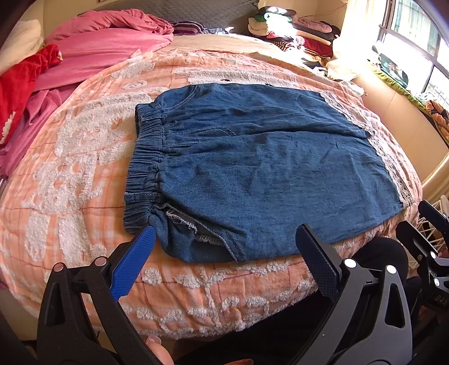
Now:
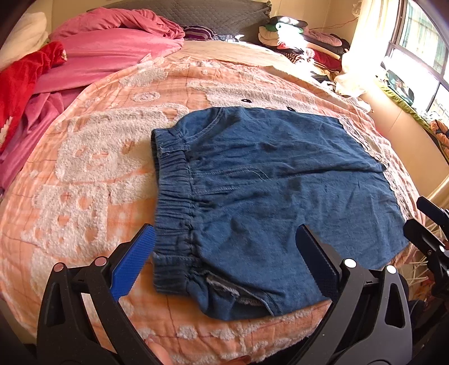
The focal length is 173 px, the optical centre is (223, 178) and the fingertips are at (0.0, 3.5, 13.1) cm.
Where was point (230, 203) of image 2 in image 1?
[195, 152]
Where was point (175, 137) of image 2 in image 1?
[154, 109]
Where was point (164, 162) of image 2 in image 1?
[144, 127]
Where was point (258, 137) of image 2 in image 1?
[229, 105]
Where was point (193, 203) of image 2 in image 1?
[163, 154]
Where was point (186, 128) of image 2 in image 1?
[164, 102]
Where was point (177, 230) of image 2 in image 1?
[146, 172]
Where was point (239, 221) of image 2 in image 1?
[203, 167]
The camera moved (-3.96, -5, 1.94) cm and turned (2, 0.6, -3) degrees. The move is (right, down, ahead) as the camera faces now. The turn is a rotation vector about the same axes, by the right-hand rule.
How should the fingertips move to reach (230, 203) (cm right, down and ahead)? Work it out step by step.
Match in image 1: (195, 152)
Lens distortion: small
With the camera's turn undone = (195, 152) rotated by (-2, -0.6, 3) degrees = (195, 157)
Parallax in y = 157 − 203 = -46 px
Pixels from centre = 157 − 178 = -21 px
Depth = (focal length × move down − pixels from centre × move ahead) / parallax = (173 × (-5) − (-21) × 1.94) / (-46) = (-865 − (-40.74)) / (-46) = -824.26 / (-46) = 17.9 cm
Right of the camera = (x − centre x) × depth / focal length = (230 − 223) × 17.9 / 173 = 0.7 cm
Down from the camera = (y − centre y) × depth / focal length = (203 − 178) × 17.9 / 173 = 2.6 cm
From the fingertips = (right, down, depth) − fingertips = (0.7, 2.6, 17.9) − (0.0, 3.5, 13.1) = (0.7, -0.9, 4.8) cm
Between the fingers? no
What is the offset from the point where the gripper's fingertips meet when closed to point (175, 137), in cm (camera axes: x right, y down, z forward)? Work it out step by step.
Match in image 1: (154, 109)
Lens distortion: too large to triangulate
Estimated depth ≈ 21.9 cm
Right of the camera ≈ -6.4 cm
Down from the camera ≈ -5.4 cm
From the fingertips = (right, down, depth) − fingertips = (-6.4, -5.4, 21.9) − (0.0, 3.5, 13.1) = (-6.4, -8.9, 8.8) cm
Between the fingers? no
